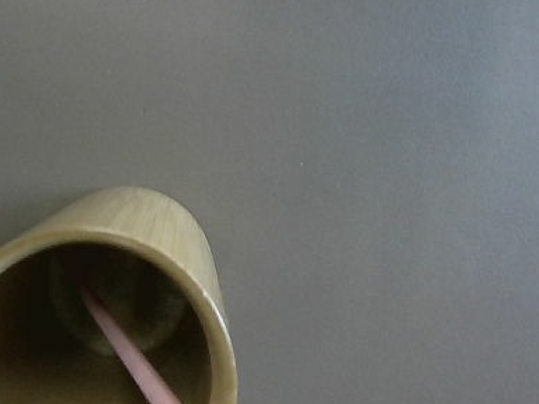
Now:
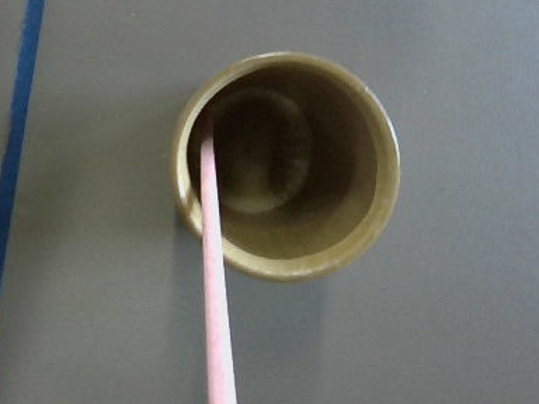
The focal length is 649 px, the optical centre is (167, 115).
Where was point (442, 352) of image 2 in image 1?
out of view
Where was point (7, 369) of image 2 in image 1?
out of view
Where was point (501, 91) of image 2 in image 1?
[397, 171]
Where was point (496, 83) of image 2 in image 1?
[391, 161]
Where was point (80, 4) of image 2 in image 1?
out of view
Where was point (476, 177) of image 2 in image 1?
[366, 274]
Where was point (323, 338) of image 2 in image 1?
out of view
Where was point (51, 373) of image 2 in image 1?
out of view
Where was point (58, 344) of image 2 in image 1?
out of view
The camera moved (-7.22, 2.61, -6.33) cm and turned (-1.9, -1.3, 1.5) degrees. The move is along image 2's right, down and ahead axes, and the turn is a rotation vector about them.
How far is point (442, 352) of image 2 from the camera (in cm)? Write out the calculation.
Same point in image 1: out of view, so can't triangulate
Estimated depth ~ 36.1 cm
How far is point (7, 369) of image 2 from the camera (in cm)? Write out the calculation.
Same point in image 1: out of view, so can't triangulate
Estimated depth ~ 37.0 cm
